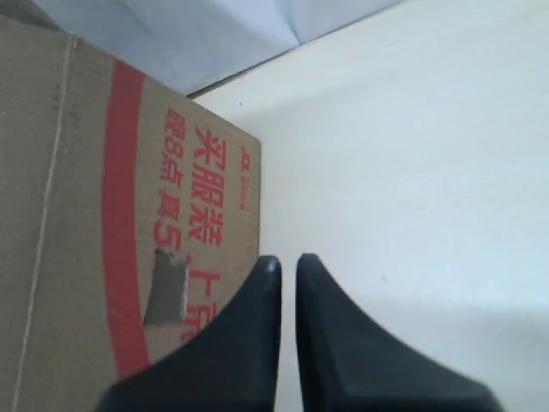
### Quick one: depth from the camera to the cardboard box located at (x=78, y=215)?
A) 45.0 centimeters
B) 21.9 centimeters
B

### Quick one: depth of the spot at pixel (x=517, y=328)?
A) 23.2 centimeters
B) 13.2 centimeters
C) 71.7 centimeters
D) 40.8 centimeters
A

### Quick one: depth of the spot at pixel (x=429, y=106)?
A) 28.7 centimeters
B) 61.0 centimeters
A

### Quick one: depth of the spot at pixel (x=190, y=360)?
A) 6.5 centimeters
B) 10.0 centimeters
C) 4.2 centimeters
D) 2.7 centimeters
A

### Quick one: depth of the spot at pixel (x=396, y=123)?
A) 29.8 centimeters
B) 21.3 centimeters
A

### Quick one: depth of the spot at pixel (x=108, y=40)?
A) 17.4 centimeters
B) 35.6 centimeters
B

